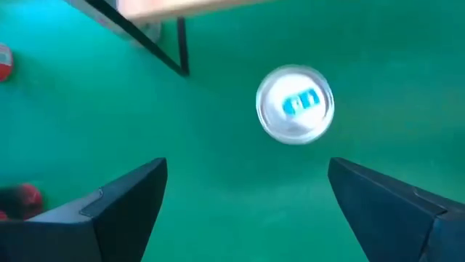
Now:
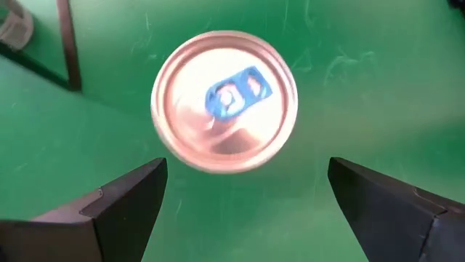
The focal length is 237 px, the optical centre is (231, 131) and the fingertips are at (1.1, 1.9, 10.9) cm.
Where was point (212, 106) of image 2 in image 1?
[288, 105]
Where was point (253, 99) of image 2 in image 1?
[308, 105]
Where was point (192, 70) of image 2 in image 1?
[279, 85]
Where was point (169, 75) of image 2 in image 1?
[267, 87]
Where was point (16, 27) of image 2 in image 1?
[154, 29]
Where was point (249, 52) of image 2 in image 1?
[310, 78]
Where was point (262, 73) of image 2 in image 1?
[316, 92]
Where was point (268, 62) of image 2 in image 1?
[320, 85]
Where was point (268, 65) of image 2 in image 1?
[319, 87]
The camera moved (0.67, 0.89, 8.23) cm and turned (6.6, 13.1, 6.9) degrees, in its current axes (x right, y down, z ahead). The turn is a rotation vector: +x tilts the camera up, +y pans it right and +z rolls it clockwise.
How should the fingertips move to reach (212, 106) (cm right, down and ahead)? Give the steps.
Match in image 1: (288, 105)
Lens distortion: small
Without the rotation = (288, 105) rotated by (-6.6, -13.1, -6.9) degrees = (231, 130)
Shift in y = 130 - 106 = 24 px
Pixels from centre = 130 - 131 = -1 px
Depth = (focal length × move down - pixels from centre × move ahead) / shift = (237 × 0.89 - (-1) × 8.23) / 24 = (210.93 - (-8.23)) / 24 = 219.16 / 24 = 9.1 cm
Right of the camera = (x - centre x) × depth / focal length = (212 - 231) × 9.1 / 237 = -0.7 cm
Down from the camera = (y - centre y) × depth / focal length = (106 - 131) × 9.1 / 237 = -1.0 cm
Offset = (right, down, depth) - fingertips = (-0.7, -1.0, 9.1) - (1.1, 1.9, 10.9) = (-1.8, -2.9, -1.8) cm
Between the fingers? no
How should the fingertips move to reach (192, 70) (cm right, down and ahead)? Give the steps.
Match in image 1: (279, 85)
Lens distortion: small
Without the rotation = (279, 85) rotated by (-6.6, -13.1, -6.9) degrees = (220, 111)
Shift in y = 111 - 70 = 41 px
Pixels from centre = 111 - 131 = -20 px
Depth = (focal length × move down - pixels from centre × move ahead) / shift = (237 × 0.89 - (-20) × 8.23) / 41 = (210.93 - (-164.6)) / 41 = 375.53 / 41 = 9.2 cm
Right of the camera = (x - centre x) × depth / focal length = (192 - 231) × 9.2 / 237 = -1.5 cm
Down from the camera = (y - centre y) × depth / focal length = (70 - 131) × 9.2 / 237 = -2.4 cm
Offset = (right, down, depth) - fingertips = (-1.5, -2.4, 9.2) - (1.1, 1.9, 10.9) = (-2.6, -4.3, -1.7) cm
Between the fingers? no
